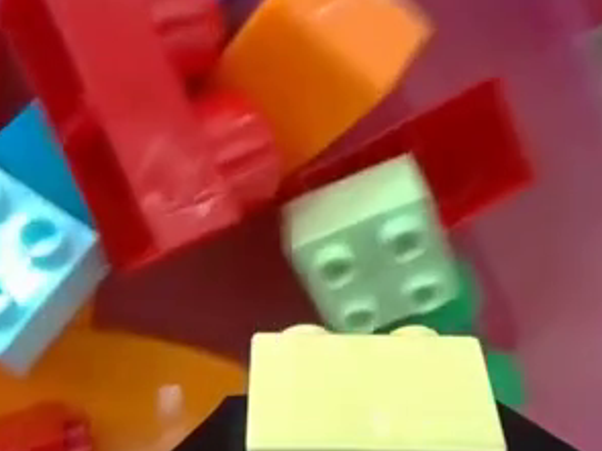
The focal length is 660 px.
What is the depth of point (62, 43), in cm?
11.9
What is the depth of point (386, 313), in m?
0.16
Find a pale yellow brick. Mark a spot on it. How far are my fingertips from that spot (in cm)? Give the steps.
Where the fingertips would meet: at (358, 419), depth ≈ 11.0 cm
Pale yellow brick: at (368, 437), depth ≈ 8.1 cm
Forward = object depth − fingertip depth = 8.1 − 11.0 = -2.9 cm
Right of the fingertips ≈ -0.1 cm
Down from the fingertips ≈ -0.3 cm
Total distance = √(forward² + right² + down²) = √((-2.9)² + (-0.1)² + (-0.3)²) = 2.9 cm
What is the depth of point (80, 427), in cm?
13.9
